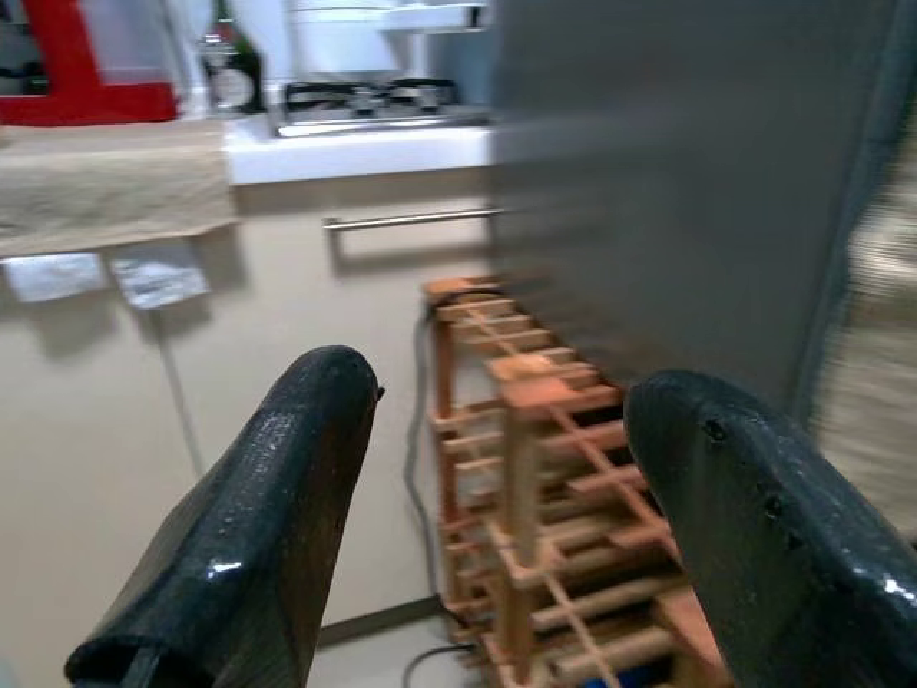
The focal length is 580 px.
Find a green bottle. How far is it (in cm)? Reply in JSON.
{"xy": [231, 56], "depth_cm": 90.8}
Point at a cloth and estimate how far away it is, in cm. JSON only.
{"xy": [80, 187], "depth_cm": 53.3}
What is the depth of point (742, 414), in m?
0.074
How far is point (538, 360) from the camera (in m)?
0.518
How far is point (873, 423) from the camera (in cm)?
27.3
